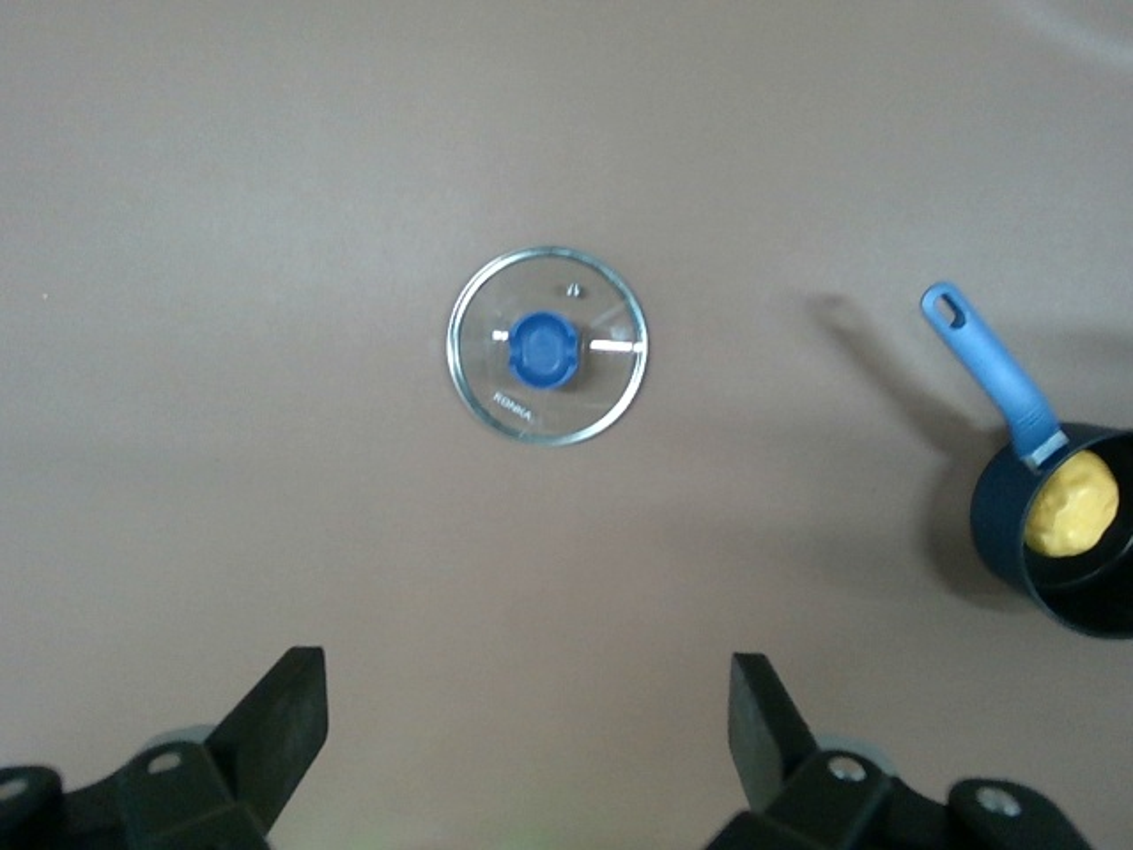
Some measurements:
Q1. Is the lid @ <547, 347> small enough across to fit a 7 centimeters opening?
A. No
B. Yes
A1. A

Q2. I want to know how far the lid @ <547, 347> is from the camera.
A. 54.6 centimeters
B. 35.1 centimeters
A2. A

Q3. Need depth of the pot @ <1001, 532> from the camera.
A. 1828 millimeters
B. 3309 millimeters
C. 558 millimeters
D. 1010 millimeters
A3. C

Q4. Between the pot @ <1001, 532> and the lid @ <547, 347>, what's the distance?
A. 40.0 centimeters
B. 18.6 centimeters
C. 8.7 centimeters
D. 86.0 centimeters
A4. A

